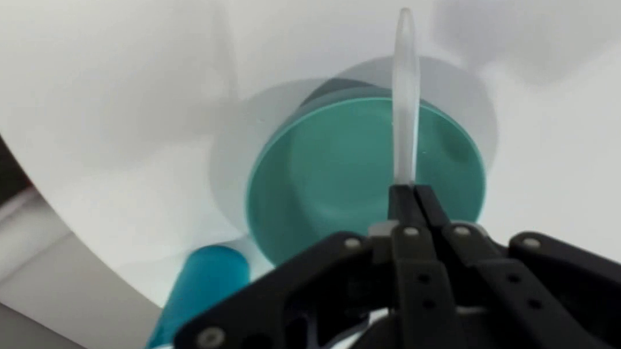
(1) Need depth of pixel <557, 19> from the camera. (in centimetres)
Solution: 29.6 centimetres
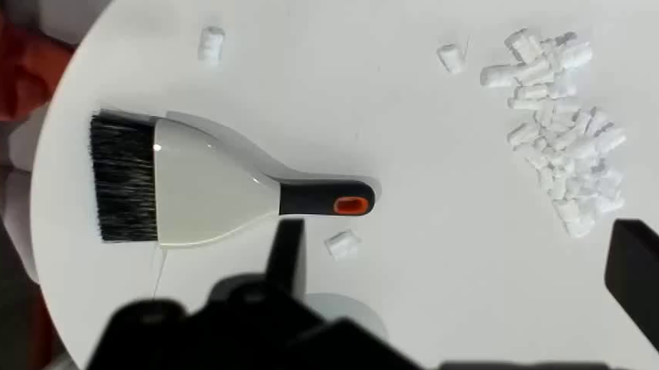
(2) Need depth of pixel <406, 365> from the camera. (in centimetres)
Solution: 8.8 centimetres
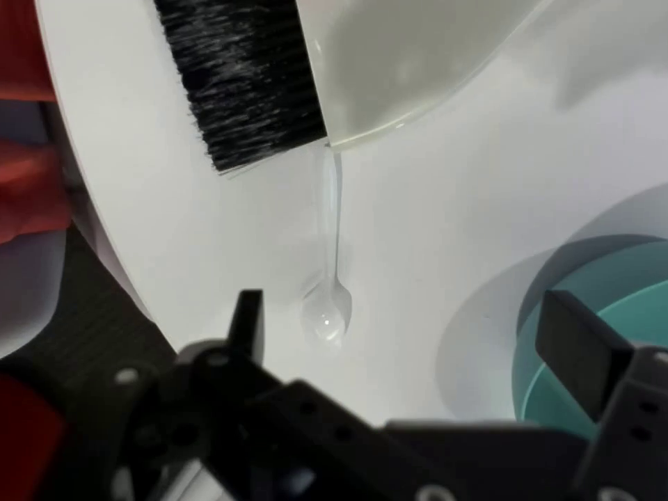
(3) Need depth of pixel <105, 152> from the camera. (in centimetres)
Solution: 26.6 centimetres
